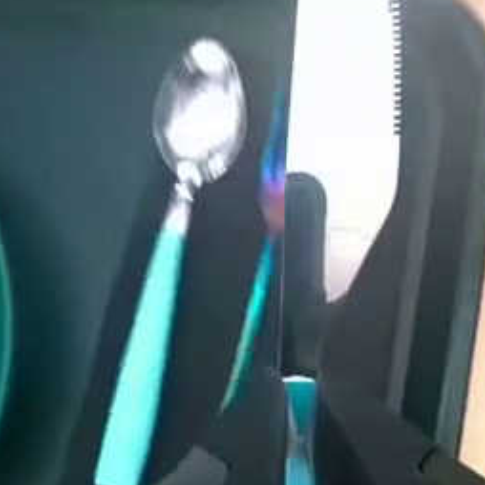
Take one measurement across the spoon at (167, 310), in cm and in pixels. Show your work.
Actual size ≈ 21.0 cm
Endpoints: (140, 480), (212, 41)
Apparent size = √((212 − 140)² + (480 − 41)²) = 445 px
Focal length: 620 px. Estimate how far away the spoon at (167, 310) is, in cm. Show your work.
Depth = focal length × actual size / apparent size = 620 × 21.0 / 445 = 29.3 cm
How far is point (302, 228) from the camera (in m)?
0.11
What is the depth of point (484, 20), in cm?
28.4
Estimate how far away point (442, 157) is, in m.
0.27
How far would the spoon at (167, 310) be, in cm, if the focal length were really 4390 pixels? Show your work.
Depth = focal length × actual size / apparent size = 4390 × 21.0 / 445 = 207.2 cm
